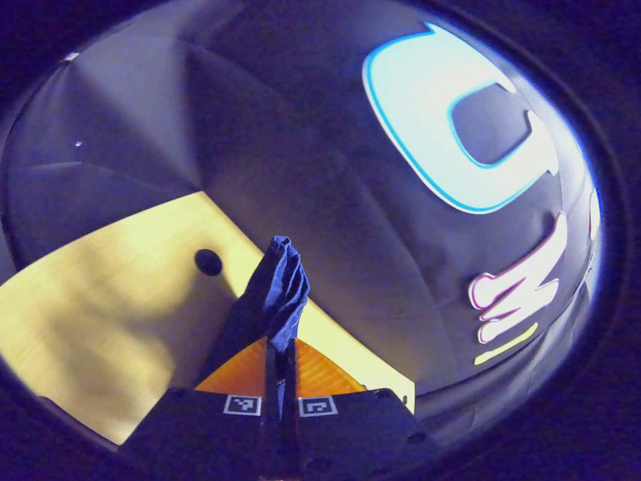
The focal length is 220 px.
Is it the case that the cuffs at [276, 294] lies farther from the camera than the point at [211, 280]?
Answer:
no
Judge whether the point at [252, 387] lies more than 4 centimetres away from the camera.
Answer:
yes
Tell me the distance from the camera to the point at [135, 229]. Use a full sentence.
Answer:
Seen from the camera, the point at [135, 229] lies at a depth of 26.4 centimetres.
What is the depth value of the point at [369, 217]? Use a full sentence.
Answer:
The estimated depth of the point at [369, 217] from the camera is 31.9 centimetres.
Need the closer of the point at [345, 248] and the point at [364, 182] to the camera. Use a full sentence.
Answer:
Comparing the point at [345, 248] with the point at [364, 182], the nearer to the camera is the point at [364, 182].
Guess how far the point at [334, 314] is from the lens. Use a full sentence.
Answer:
Along the camera's viewing axis, the point at [334, 314] is 50.8 centimetres out.
